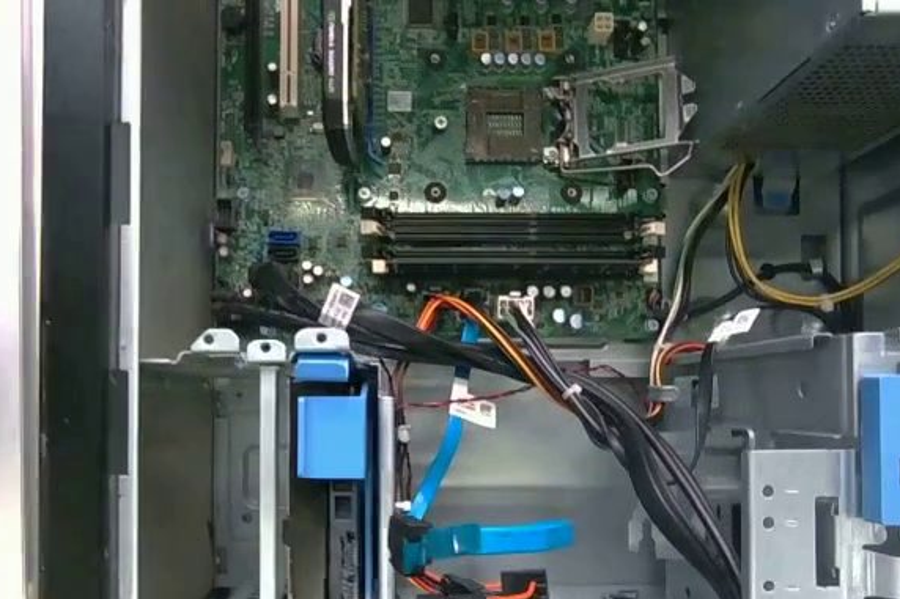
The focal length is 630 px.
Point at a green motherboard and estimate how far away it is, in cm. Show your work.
Pixel: (447, 200)
Edge pixels: (218, 166), (652, 170)
Span in the image = sqrt((652 - 218)^2 + (170 - 166)^2) = 434 px
Physical span ≈ 23.8 cm
Depth = focal length * physical span / span in the image = 630 * 23.8 / 434 = 34.5 cm
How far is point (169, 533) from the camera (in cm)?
27.3
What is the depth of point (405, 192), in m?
0.343
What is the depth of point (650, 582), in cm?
35.6
